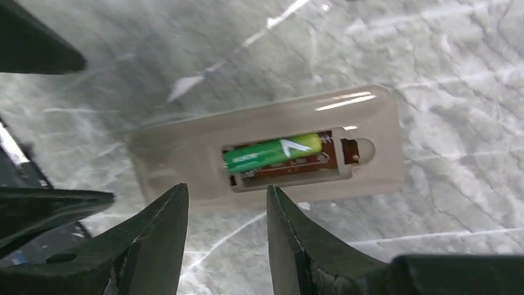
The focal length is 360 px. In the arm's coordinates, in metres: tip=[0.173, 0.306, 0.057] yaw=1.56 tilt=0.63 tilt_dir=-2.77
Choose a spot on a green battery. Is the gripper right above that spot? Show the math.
Green battery: at (246, 158)
Going straight down, the gripper lands at: (240, 175)
Offset right in the picture ≈ 0.005 m
Offset up in the picture ≈ 0.010 m
Picture right, in the arm's axes = (cos(yaw), sin(yaw)) = (cos(1.56), sin(1.56)) = (0.011, 1.000)
Picture up, in the arm's axes = (-sin(yaw), cos(yaw)) = (-1.000, 0.011)
Move = offset right × picture right + offset up × picture up = 0.005 × (0.011, 1.000) + 0.010 × (-1.000, 0.011) = (-0.010, 0.005) m
New position = tip + move = (0.173, 0.306) + (-0.010, 0.005) = (0.163, 0.311) m
Distance to move = √((-0.010)² + 0.005²) = 0.011 m
Lined up (within 0.02 m)? 0.011 < 0.02, so yes
